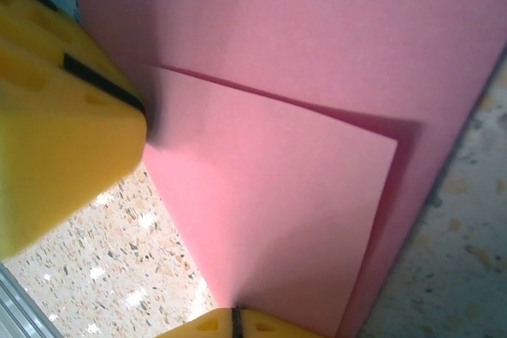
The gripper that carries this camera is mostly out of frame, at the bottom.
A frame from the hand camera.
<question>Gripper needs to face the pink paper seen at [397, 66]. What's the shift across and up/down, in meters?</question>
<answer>0.02 right, 0.07 up</answer>
